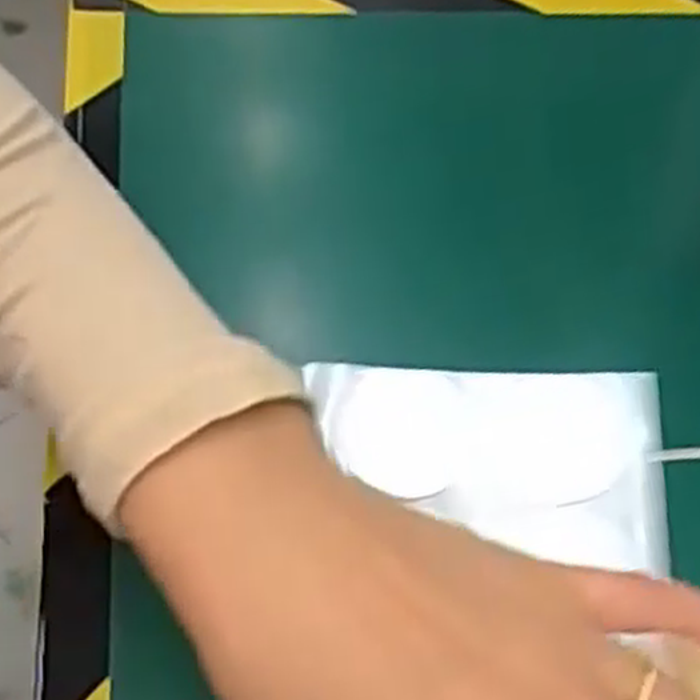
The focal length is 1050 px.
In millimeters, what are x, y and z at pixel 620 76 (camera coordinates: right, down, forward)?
(126, -127, 488)

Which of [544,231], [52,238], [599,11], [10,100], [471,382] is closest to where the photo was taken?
[52,238]

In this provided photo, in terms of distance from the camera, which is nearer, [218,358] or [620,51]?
[218,358]

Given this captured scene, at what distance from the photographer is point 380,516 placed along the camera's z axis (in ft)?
0.78

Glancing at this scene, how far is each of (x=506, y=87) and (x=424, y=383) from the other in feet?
0.71

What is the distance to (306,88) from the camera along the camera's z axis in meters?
0.51

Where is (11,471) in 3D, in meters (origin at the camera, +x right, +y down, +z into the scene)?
(-0.353, 0.128, 1.132)

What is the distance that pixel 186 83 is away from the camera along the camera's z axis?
1.691ft

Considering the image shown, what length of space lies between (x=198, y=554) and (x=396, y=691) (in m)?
0.05

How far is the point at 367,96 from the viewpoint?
512 mm

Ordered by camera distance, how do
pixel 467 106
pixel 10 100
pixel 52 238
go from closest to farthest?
1. pixel 52 238
2. pixel 10 100
3. pixel 467 106

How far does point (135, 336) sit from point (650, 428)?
0.552 ft

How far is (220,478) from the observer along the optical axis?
8.93 inches

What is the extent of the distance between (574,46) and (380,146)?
11.1cm

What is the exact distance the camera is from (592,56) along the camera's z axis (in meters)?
0.48

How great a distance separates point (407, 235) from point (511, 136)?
8.7 centimetres

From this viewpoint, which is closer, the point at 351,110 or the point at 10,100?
the point at 10,100

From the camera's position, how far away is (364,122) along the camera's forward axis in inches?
20.71

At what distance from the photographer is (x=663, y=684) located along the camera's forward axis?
237 mm

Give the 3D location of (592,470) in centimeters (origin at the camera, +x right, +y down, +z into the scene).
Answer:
(7.3, 3.6, 31.3)

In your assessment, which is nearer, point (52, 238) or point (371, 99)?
point (52, 238)

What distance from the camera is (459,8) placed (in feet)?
1.50

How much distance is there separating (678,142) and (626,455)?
0.25 m
